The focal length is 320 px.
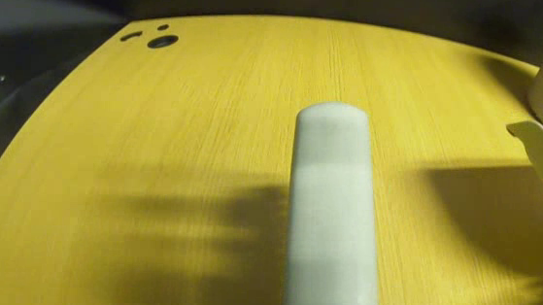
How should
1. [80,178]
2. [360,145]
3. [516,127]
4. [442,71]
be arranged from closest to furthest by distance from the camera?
[360,145] < [516,127] < [80,178] < [442,71]

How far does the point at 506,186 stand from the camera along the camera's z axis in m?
0.255

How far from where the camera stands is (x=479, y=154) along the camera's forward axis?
287 millimetres

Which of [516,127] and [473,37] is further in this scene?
[473,37]

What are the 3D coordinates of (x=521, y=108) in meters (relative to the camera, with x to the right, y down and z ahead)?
(0.374, -0.094, 0.361)

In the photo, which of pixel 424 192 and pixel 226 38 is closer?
pixel 424 192

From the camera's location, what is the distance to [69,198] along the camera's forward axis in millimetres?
259

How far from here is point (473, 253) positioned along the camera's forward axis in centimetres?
20.7

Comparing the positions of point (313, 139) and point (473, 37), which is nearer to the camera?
point (313, 139)

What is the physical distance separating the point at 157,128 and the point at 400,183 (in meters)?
0.255

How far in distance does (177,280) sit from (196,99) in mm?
232

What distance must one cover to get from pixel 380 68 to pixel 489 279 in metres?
0.337

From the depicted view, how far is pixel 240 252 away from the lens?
219 millimetres

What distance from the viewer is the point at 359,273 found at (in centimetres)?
10.3

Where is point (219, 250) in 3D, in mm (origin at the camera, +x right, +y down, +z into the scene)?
(-41, 81, 220)

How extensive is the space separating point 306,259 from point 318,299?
0.018 meters

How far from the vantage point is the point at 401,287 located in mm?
194

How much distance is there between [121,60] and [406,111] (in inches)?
17.11

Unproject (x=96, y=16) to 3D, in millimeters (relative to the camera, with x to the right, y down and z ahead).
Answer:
(-380, -333, 523)

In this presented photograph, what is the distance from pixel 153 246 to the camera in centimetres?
22.4

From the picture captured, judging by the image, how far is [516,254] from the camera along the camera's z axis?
0.656ft

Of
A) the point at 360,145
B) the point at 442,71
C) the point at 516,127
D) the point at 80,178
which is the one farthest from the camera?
the point at 442,71

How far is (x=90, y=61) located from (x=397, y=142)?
1.674 feet
